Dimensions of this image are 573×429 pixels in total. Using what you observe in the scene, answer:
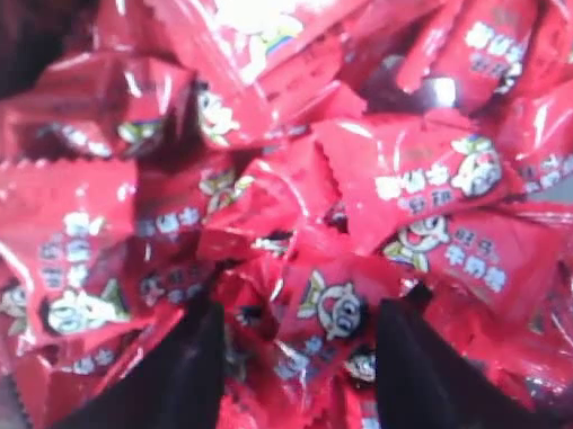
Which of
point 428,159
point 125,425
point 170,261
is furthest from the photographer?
point 170,261

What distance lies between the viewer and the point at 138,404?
0.257ft

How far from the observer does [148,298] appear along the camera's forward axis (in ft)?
0.415

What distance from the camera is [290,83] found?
0.098 meters

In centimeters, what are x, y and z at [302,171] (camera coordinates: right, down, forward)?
(0.3, -0.9, 11.5)

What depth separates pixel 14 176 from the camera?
0.339ft

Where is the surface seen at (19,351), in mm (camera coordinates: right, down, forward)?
(-60, 31, 129)

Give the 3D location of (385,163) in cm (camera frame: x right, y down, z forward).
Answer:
(1.9, -1.0, 10.6)

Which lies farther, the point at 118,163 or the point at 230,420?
the point at 230,420

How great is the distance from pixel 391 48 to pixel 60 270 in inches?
2.95

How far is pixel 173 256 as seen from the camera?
0.419 ft

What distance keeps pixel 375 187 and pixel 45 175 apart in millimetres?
62

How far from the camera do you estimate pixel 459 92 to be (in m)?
0.111

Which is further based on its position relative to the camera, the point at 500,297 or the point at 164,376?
the point at 500,297

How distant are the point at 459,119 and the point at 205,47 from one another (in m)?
0.048

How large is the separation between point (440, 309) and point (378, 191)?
4.4 centimetres

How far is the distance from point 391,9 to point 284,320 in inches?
2.58

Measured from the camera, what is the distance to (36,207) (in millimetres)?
107

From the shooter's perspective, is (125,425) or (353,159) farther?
(353,159)

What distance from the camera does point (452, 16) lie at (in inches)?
3.78

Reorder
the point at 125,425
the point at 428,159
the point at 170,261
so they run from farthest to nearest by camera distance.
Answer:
the point at 170,261 > the point at 428,159 > the point at 125,425

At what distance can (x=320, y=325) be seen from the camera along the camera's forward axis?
0.118 m

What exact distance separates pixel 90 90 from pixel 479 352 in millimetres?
117
